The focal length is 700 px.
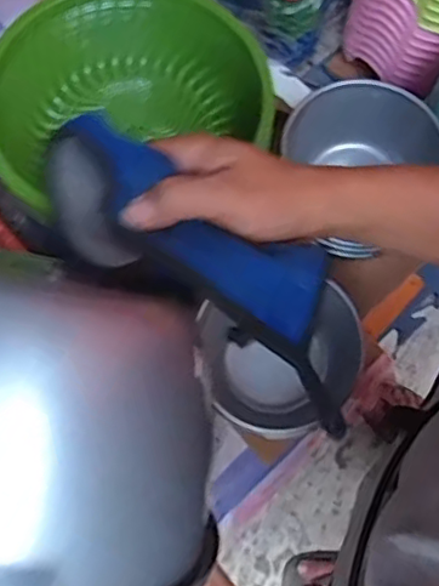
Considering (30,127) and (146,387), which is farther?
(30,127)

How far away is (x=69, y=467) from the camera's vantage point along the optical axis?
27.9cm

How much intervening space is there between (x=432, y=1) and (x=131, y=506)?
29.50 inches

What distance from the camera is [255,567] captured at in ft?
4.057

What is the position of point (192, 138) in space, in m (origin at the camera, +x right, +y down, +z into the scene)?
(-0.015, -0.085, 0.378)

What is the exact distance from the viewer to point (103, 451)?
0.959 ft

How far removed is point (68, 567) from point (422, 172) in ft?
0.852

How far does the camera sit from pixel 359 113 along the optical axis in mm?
836

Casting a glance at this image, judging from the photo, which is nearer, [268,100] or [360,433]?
[268,100]

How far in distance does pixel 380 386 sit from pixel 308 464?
365mm

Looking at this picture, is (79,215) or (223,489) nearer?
(79,215)

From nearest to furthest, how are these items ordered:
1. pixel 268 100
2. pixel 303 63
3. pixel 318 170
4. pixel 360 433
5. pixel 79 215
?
1. pixel 79 215
2. pixel 318 170
3. pixel 268 100
4. pixel 303 63
5. pixel 360 433

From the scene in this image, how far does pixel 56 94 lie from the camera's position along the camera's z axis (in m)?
0.855

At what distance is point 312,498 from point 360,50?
770 mm

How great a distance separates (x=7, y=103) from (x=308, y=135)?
36.5 centimetres

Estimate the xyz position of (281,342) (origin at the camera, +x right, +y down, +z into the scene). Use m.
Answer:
(0.031, 0.023, 0.340)

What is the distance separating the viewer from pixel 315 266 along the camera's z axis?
0.355 meters

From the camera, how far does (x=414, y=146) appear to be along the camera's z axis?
2.799ft

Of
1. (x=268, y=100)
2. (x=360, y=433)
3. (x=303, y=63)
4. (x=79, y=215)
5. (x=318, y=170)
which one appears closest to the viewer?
(x=79, y=215)

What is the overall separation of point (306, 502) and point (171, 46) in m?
0.819

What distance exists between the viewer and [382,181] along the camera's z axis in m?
0.377

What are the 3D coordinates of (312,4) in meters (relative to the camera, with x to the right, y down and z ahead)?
(0.128, -0.399, 0.913)

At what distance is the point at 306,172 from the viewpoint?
1.229ft
